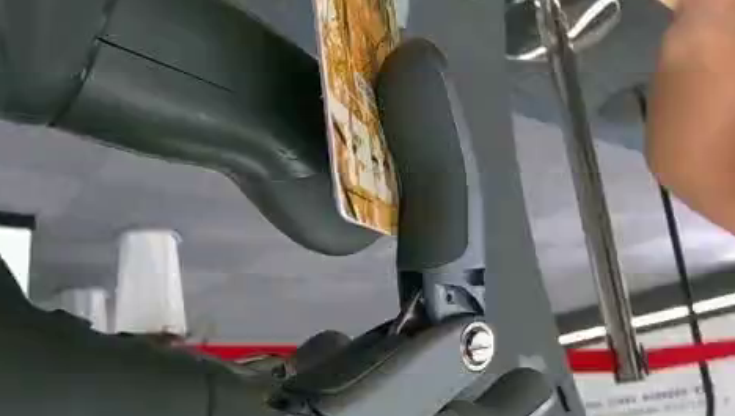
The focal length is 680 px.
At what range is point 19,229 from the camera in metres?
2.564

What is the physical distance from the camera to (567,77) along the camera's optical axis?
1.611 m

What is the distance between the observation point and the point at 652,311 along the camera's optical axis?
546.6 cm

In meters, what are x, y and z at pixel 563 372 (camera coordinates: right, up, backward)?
(0.350, -0.294, -1.183)

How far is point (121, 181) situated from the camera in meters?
2.407

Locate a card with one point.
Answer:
[349,21]

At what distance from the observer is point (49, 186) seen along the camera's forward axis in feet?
7.782

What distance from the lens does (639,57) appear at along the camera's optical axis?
2001mm

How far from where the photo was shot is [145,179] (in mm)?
2411

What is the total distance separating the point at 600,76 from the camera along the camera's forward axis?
6.803 ft
